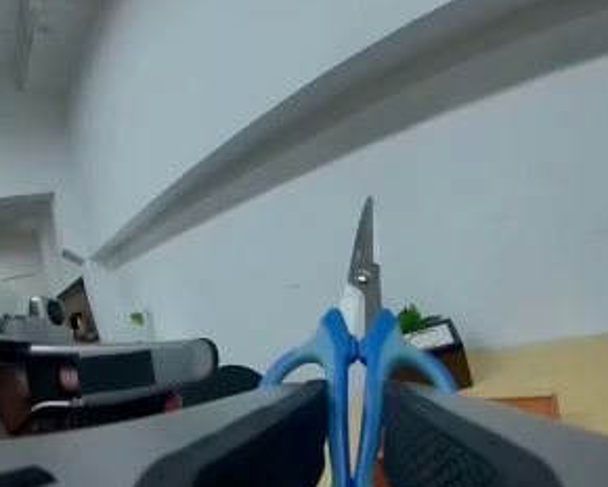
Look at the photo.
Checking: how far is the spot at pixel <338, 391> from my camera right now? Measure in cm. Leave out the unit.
10.9
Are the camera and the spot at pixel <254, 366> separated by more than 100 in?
no
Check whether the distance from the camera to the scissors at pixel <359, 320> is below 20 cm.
yes
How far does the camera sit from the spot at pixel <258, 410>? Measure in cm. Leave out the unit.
8.6
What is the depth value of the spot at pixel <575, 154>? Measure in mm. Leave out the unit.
494
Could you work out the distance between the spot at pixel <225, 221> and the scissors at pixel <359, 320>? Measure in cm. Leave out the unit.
128.3
